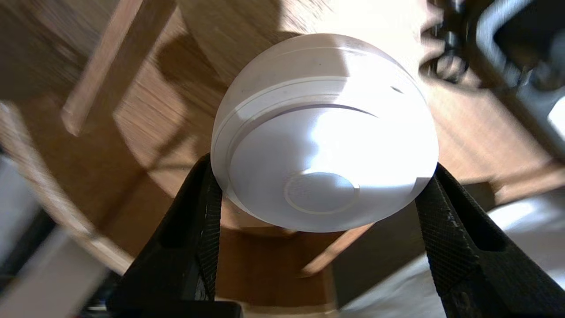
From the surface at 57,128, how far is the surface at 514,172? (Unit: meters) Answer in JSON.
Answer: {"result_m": 0.371}
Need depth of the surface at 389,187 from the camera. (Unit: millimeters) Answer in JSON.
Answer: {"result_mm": 91}
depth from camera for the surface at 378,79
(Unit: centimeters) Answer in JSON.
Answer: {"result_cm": 7.6}
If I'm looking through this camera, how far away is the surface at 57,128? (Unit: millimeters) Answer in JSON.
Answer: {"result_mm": 232}
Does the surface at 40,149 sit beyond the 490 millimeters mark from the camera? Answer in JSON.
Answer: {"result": false}
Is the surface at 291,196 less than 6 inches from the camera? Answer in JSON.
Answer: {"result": true}
